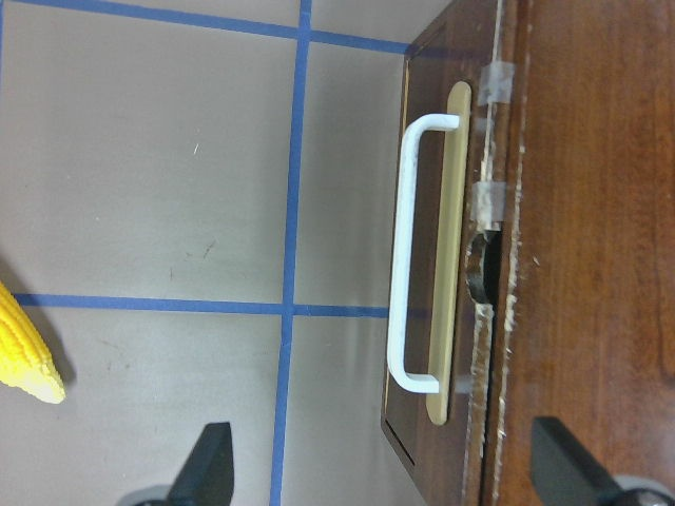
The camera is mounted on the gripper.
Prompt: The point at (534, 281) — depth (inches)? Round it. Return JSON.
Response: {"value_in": 10}

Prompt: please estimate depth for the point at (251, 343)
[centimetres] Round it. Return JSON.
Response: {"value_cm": 44}

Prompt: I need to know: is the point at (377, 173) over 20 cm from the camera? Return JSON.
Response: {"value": true}

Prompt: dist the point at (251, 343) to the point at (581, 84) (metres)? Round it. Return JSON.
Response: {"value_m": 0.32}

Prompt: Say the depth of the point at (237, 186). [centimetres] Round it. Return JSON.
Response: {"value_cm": 43}

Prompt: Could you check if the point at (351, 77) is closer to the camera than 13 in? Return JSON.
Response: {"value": false}

